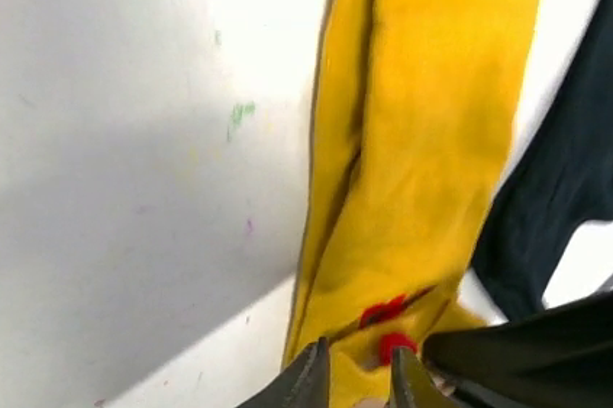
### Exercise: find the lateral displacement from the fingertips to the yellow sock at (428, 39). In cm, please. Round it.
It comes to 2 centimeters to the right.

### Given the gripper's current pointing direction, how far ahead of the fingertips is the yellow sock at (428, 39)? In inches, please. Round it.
Still 3 inches.

